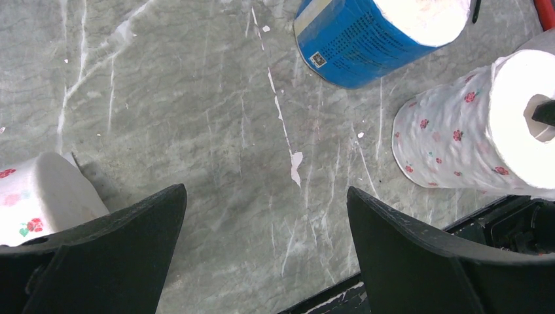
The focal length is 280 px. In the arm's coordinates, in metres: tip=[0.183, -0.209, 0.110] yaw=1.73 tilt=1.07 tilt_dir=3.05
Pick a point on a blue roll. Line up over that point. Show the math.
Blue roll: pixel (355, 47)
Going straight down, the gripper lands at: (221, 192)
Gap right in the image ≈ 0.087 m
Gap up in the image ≈ 0.117 m
Image right, in the arm's axes = (cos(yaw), sin(yaw)) = (cos(1.73), sin(1.73)) = (-0.159, 0.987)
Image up, in the arm's axes = (-sin(yaw), cos(yaw)) = (-0.987, -0.159)
Move = gap right × image right + gap up × image up = 0.087 × (-0.159, 0.987) + 0.117 × (-0.987, -0.159) = (-0.129, 0.067) m
Target = tip + move = (0.183, -0.209) + (-0.129, 0.067) = (0.054, -0.142) m
Length of the move = √((-0.129)² + 0.067²) = 0.145 m
Lined up before the move (within 0.02 m)? 0.145 ≥ 0.02, so no
